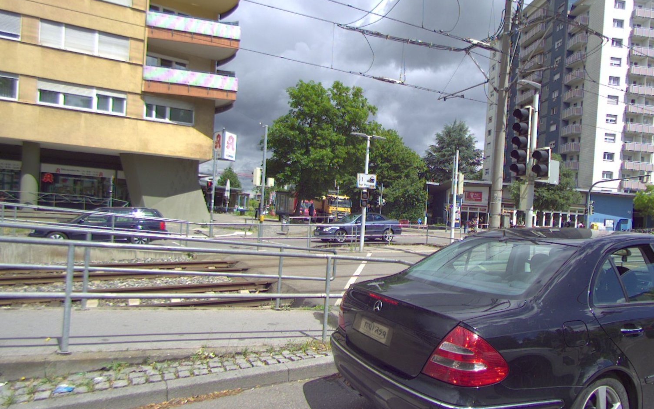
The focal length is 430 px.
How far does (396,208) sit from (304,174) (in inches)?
1240

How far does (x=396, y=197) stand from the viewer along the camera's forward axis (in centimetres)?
6040

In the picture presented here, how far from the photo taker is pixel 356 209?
74.0m

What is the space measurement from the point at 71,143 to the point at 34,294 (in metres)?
19.3

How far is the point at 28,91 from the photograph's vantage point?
2240 cm

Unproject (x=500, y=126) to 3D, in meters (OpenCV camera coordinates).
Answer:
(5.47, -2.37, 13.14)

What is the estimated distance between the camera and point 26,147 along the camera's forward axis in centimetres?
2306

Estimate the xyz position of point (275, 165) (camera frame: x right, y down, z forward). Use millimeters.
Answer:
(-3774, -2758, 32517)

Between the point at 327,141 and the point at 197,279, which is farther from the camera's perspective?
the point at 327,141

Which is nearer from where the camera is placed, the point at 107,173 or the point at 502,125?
the point at 502,125

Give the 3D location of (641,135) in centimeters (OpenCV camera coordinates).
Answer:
(4891, -1039, 6297)

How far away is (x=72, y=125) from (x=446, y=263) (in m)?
24.2

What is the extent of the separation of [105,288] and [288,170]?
934 inches

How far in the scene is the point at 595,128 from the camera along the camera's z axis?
6166 cm

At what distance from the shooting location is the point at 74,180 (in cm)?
2690

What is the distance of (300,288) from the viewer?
7995 mm

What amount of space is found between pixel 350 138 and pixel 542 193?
2796 centimetres

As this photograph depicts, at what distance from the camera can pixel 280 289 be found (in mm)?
8401

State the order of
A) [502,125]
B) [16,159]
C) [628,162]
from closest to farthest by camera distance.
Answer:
[502,125] → [16,159] → [628,162]

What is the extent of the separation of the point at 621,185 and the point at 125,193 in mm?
66107

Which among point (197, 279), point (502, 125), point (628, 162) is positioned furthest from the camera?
point (628, 162)

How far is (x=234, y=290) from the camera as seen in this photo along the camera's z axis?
28.4 ft

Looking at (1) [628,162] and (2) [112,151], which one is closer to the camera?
(2) [112,151]
